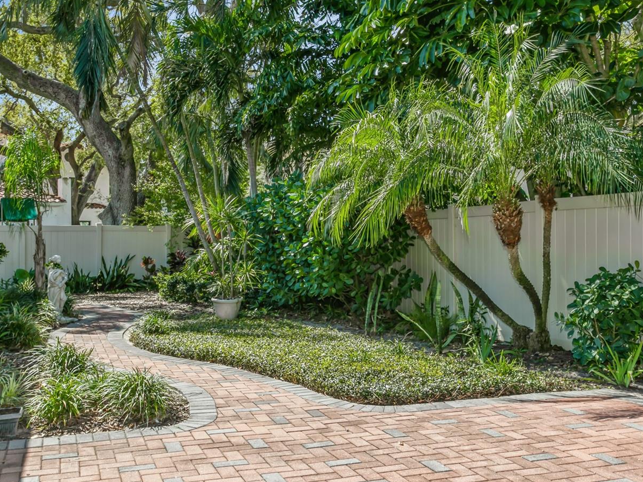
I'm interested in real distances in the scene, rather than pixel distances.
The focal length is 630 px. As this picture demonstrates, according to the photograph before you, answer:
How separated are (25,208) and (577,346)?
34.2 ft

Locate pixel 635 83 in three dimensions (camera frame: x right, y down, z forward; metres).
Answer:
(3.37, -1.69, 6.74)

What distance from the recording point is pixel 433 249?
8162 mm

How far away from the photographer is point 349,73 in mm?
9446

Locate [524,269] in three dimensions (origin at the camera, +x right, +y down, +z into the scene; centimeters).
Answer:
(266, 37, 826)

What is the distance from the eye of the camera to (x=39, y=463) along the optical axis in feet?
13.5

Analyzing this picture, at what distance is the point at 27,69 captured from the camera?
19.5 meters

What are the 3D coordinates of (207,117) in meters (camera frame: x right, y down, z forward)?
(-2.69, -2.92, 14.79)

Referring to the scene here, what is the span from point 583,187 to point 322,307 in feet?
16.7

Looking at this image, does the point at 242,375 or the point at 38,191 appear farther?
the point at 38,191

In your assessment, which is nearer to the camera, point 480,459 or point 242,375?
point 480,459

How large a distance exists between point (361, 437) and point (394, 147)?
3553 mm

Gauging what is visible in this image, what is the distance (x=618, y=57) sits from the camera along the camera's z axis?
9.07m

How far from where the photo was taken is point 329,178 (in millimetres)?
8302

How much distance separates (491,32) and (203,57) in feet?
21.3

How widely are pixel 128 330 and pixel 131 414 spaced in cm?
517

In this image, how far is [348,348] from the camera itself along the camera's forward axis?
7.67 meters

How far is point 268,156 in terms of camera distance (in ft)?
46.6

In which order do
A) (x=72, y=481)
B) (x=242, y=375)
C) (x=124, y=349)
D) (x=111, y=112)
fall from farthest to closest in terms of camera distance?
(x=111, y=112) > (x=124, y=349) > (x=242, y=375) > (x=72, y=481)

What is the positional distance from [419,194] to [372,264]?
8.42 ft

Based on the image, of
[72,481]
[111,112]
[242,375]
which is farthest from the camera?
[111,112]

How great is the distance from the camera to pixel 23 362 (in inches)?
278

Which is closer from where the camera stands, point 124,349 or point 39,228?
point 124,349
